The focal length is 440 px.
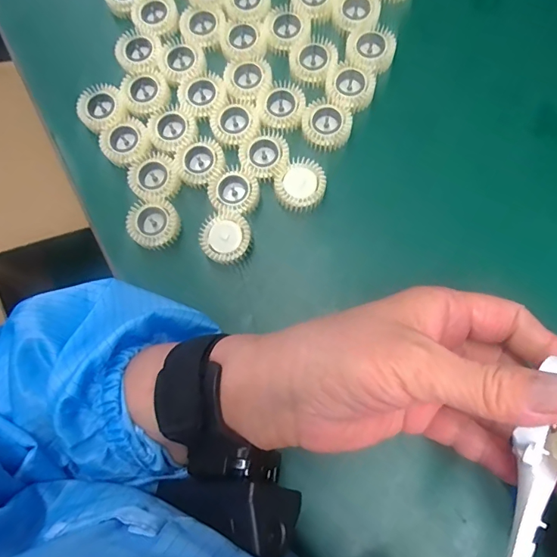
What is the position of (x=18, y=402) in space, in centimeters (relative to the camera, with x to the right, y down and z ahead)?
(-12.3, 5.9, 20.8)

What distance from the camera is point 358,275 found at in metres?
0.28

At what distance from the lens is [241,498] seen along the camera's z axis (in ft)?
0.61

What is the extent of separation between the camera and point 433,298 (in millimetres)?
197

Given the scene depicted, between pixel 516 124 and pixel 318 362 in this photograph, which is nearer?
pixel 318 362

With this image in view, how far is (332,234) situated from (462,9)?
19.2 centimetres

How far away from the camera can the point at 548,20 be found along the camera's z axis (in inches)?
12.52

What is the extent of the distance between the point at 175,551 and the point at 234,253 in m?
0.16

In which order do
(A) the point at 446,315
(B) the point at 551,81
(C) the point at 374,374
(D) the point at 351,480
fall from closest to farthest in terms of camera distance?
(C) the point at 374,374
(A) the point at 446,315
(D) the point at 351,480
(B) the point at 551,81

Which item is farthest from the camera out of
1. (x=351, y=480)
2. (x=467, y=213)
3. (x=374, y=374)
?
(x=467, y=213)

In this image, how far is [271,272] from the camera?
0.931 feet

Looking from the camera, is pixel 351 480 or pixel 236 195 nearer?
pixel 351 480

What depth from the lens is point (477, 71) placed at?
30.8 cm

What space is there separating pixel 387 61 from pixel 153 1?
17.6cm

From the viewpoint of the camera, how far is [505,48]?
0.31 m

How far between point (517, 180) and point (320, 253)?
5.12 inches

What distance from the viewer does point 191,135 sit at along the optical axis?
30.0 centimetres

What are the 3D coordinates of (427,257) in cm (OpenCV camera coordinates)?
(9.2, -1.3, 27.5)

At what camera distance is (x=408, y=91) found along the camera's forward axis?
0.30 meters

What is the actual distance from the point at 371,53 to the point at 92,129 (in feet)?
0.65

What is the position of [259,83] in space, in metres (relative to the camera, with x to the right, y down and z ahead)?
(-0.013, -0.131, 0.304)

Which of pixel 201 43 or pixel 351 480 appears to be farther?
pixel 201 43
